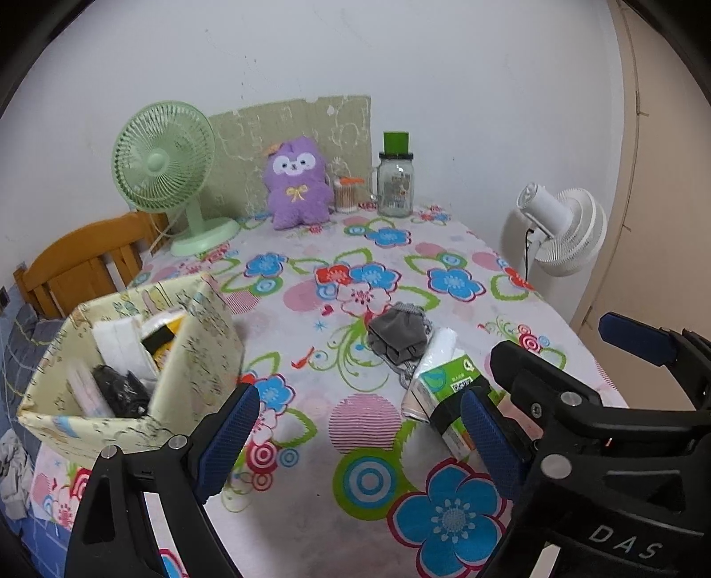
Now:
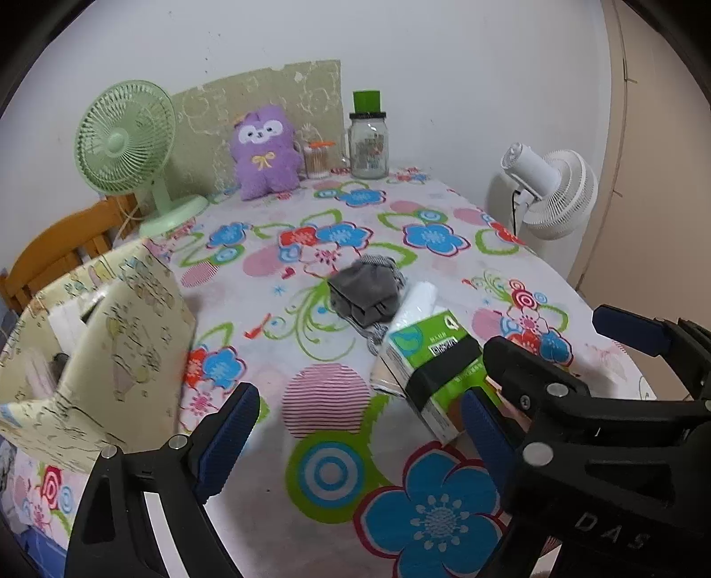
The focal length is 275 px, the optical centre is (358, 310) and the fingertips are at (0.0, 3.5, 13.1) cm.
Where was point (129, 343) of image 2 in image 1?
[201, 371]
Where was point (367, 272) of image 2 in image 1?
[401, 318]
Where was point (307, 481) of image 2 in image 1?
[351, 487]
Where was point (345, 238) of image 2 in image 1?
[376, 280]
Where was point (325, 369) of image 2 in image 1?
[364, 398]
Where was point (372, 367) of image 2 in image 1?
[403, 398]
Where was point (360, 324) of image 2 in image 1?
[393, 362]
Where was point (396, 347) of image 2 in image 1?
[425, 385]
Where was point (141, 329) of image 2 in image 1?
[208, 358]
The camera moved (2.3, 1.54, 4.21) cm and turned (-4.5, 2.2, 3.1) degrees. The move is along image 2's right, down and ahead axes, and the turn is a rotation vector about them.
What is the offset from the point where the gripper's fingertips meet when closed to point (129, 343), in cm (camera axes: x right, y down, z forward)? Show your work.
Match in image 1: (201, 371)
Lens distortion: too large to triangulate
Depth ≈ 11.8 cm
Right of the camera ≈ -13.3 cm
Down from the camera ≈ 1.9 cm
From the fingertips = (right, down, depth) - fingertips = (-13.3, 1.9, 11.8) - (0.0, 3.5, 13.1) = (-13.3, -1.6, -1.3) cm
Is that point where the fingertips would close? no
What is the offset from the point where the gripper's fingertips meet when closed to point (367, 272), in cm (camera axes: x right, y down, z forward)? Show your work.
Match in image 1: (401, 318)
Lens distortion: small
Without the rotation = (401, 318) rotated by (4.5, -2.2, -3.1) degrees = (390, 294)
Parallax in x = 390 - 367 = 23 px
Pixels from centre = 390 - 358 = 32 px
Depth = (focal length × move right - pixels from centre × move ahead) / parallax = (275 × 2.3 - 32 × 4.21) / 23 = (632.5 - 134.72) / 23 = 497.78 / 23 = 21.6 cm
Right of the camera = (x - centre x) × depth / focal length = (367 - 358) × 21.6 / 275 = 0.7 cm
Down from the camera = (y - centre y) × depth / focal length = (272 - 310) × 21.6 / 275 = -3.0 cm
From the fingertips = (right, down, depth) - fingertips = (0.7, -3.0, 21.6) - (0.0, 3.5, 13.1) = (0.7, -6.5, 8.5) cm
Is that point where the fingertips would close? no
